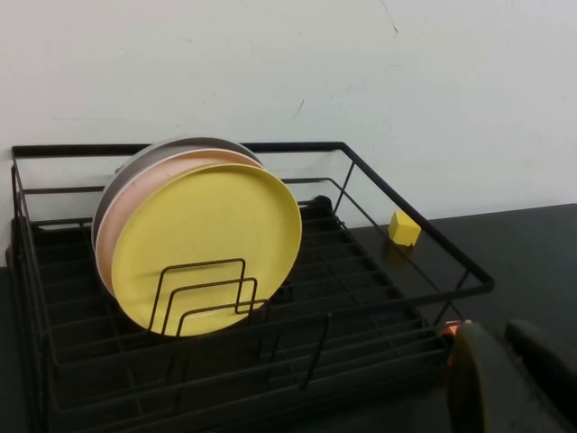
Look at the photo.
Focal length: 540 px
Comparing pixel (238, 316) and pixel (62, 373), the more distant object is pixel (238, 316).
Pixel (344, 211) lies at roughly 84 cm from the camera.
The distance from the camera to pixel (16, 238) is 63 cm.
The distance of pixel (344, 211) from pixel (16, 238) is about 46 cm.
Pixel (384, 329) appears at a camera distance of 66 cm.
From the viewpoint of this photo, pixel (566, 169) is 107 cm away.
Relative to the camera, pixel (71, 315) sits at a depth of 58 cm.
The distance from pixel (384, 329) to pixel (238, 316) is 18 cm.
